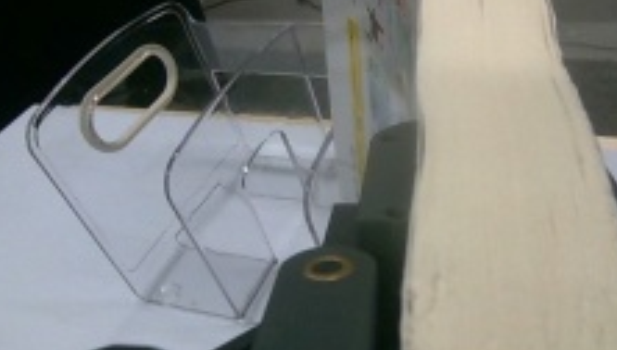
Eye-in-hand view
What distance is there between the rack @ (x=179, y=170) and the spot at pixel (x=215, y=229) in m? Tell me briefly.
I'd say 0.122 meters.
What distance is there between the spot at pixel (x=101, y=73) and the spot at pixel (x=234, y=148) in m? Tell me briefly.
I'd say 0.089 meters.
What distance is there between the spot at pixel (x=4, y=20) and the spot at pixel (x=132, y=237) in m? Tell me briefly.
I'd say 1.341 meters.
